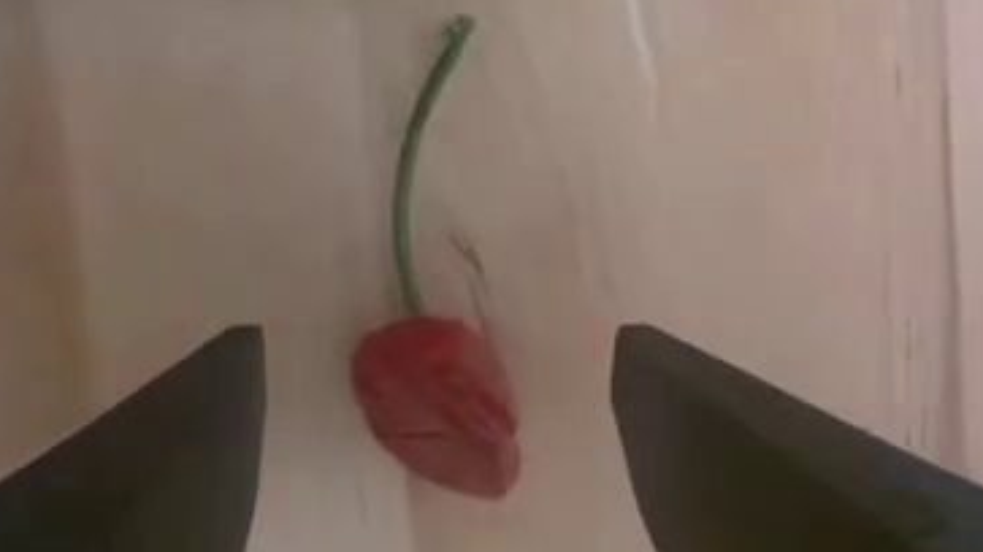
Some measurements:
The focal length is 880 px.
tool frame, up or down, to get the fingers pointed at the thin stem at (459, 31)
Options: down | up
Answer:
up
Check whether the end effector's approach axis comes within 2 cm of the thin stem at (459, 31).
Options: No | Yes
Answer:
No
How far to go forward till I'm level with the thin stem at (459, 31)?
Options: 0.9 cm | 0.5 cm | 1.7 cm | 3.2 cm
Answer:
3.2 cm
